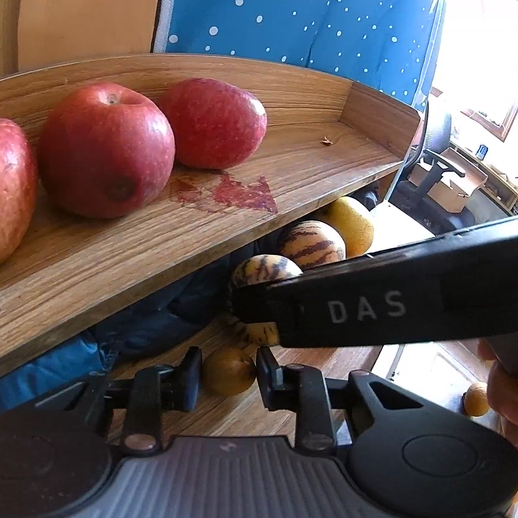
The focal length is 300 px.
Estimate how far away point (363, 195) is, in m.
0.296
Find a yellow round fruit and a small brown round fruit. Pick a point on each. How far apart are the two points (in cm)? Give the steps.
Yellow round fruit: pixel (229, 369), depth ≈ 14.1 cm
Small brown round fruit: pixel (470, 402), depth ≈ 16.2 cm
Difference in the image plane ≈ 19.5 cm
Depth difference = 16.2 - 14.1 = 2.1 cm
Total distance = sqrt(difference in the image plane^2 + depth difference^2) = sqrt(19.5^2 + 2.1^2) = 19.6 cm
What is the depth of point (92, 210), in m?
0.121
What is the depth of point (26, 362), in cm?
9.5
